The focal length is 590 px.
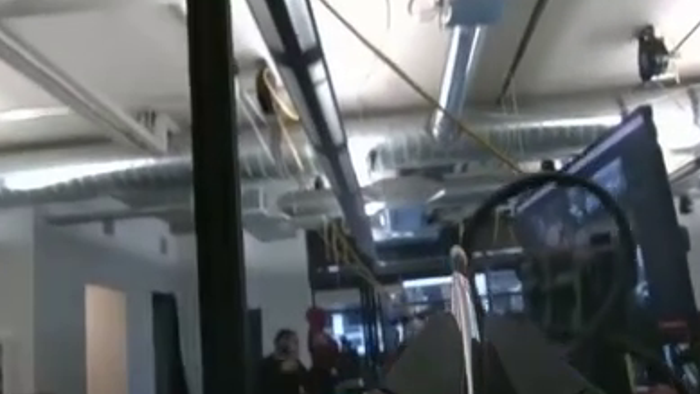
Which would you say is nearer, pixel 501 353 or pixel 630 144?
pixel 501 353

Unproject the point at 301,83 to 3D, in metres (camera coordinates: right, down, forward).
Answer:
(-0.216, -0.522, 2.810)

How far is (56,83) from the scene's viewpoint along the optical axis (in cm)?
340.0

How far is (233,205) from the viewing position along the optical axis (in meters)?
0.563

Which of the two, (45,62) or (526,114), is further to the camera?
(526,114)

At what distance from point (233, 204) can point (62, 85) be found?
3.268 metres

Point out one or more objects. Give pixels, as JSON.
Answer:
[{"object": "thin light-coloured brush shaft", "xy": [470, 335]}]

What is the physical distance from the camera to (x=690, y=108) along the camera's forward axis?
3.944m

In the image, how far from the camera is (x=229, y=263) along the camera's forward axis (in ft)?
1.783

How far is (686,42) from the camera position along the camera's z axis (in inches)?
140.82

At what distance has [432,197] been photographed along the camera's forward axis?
4807 mm

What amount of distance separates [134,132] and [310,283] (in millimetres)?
1624

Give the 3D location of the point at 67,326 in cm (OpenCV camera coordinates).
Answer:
(-209.4, 97.7, 452.3)

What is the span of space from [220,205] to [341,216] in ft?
13.695

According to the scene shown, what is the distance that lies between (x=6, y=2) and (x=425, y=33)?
6.606 feet

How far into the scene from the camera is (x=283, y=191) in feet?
15.624

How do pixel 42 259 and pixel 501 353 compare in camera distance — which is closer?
pixel 501 353

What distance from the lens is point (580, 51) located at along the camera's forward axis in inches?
145.14
